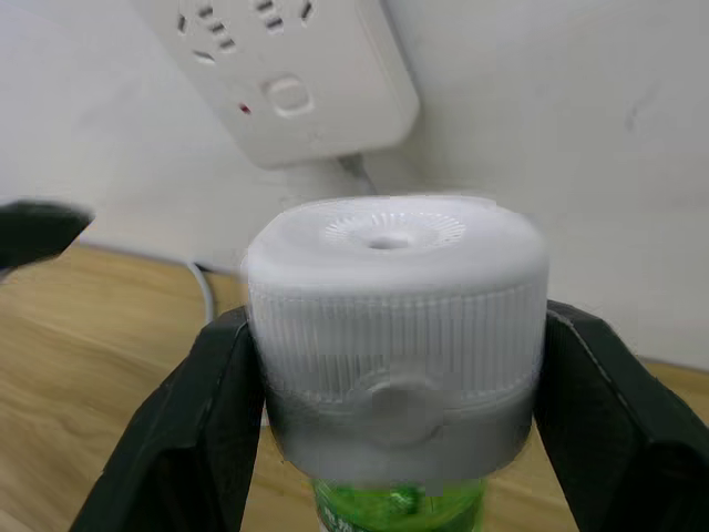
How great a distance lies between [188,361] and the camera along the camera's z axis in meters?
0.07

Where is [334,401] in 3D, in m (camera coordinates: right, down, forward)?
(-0.003, 0.023, 0.071)

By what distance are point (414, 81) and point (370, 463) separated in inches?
6.24

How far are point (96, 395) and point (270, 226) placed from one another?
1.157 ft

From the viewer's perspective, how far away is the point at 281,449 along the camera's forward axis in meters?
0.08

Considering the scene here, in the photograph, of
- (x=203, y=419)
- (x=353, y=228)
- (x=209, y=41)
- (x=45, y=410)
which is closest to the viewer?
(x=203, y=419)

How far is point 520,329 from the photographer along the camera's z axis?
0.07m

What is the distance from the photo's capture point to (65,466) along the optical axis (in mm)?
327

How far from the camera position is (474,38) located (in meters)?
0.16

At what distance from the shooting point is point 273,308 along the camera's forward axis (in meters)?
0.07

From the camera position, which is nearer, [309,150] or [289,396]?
[289,396]

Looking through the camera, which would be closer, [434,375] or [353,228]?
[434,375]

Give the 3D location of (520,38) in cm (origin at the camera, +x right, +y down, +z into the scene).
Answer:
(6.2, -8.5, 16.1)

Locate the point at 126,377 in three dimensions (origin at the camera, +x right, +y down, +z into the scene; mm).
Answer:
(-191, 95, 363)

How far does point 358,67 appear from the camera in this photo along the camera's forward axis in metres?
0.16

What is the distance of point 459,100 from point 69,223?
18.1 cm

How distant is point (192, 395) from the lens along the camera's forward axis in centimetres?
6.4

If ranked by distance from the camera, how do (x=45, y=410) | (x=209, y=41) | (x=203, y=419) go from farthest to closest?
(x=45, y=410)
(x=209, y=41)
(x=203, y=419)

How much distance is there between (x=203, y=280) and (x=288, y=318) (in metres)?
0.36

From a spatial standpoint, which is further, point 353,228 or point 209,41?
point 209,41

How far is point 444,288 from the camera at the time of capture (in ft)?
0.21

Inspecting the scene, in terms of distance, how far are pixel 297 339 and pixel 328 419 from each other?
1.5 centimetres

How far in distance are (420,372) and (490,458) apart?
0.02 metres
